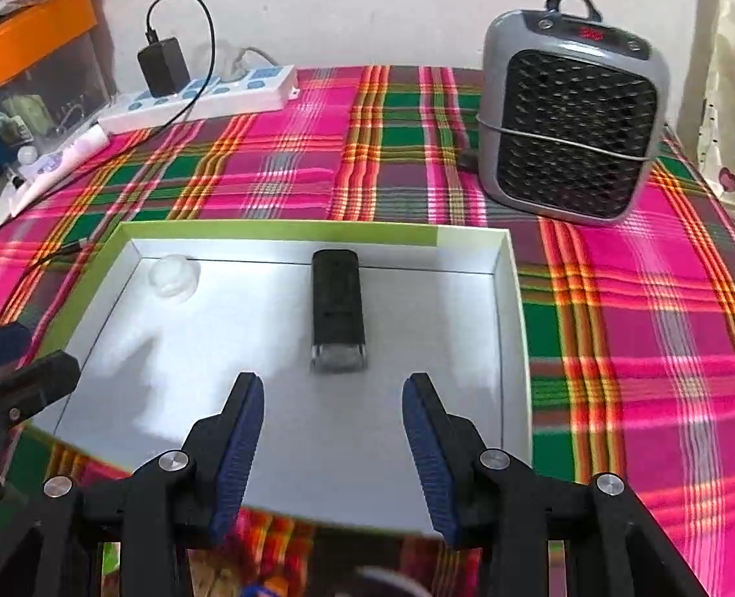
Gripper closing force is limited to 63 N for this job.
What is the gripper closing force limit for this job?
The gripper closing force limit is 63 N.
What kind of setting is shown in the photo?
It is an indoor tabletop set up against a pale wall.
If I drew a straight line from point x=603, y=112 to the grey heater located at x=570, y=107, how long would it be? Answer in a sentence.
Point x=603, y=112 and the grey heater located at x=570, y=107 sit about 19mm from each other.
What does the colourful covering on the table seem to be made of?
It seems to be made of woven fabric.
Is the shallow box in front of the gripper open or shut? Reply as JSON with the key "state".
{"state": "open"}
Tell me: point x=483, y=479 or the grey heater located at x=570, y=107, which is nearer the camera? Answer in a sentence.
In the comparison between point x=483, y=479 and the grey heater located at x=570, y=107, the closer to the camera is point x=483, y=479.
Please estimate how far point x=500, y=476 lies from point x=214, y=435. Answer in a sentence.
The direct distance between point x=500, y=476 and point x=214, y=435 works out to 64mm.
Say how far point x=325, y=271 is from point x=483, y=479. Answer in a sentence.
From point x=325, y=271 to point x=483, y=479 it is 147mm.
